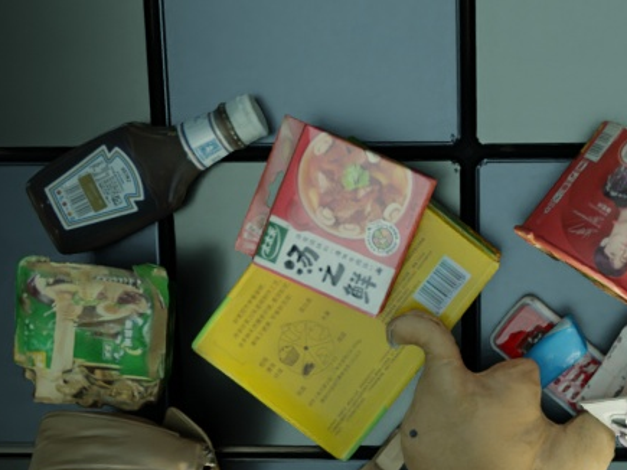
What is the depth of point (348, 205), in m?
0.967
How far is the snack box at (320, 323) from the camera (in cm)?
106.1
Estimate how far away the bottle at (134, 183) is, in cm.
105.8
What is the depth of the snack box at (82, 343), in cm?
105.8
